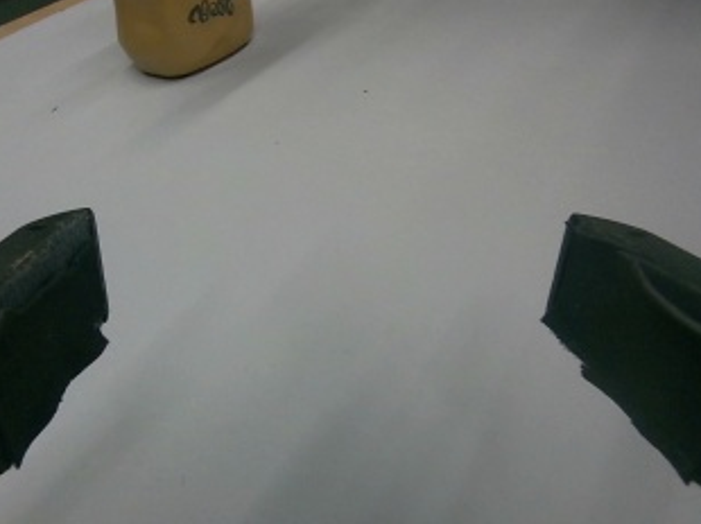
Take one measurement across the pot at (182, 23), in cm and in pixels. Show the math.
Actual span ~ 8.0 cm
Opposite edges: (118, 30), (252, 30)
Span in pixels = 252 - 118 = 134 px
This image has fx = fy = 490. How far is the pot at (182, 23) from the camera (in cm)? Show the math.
Depth = focal length * actual span / span in pixels = 490 * 8.0 / 134 = 29.3 cm
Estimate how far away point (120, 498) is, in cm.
13.1
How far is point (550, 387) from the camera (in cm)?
13.8
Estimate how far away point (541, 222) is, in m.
0.182
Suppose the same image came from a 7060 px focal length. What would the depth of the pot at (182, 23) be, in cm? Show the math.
Depth = focal length * actual span / span in pixels = 7060 * 8.0 / 134 = 421.5 cm
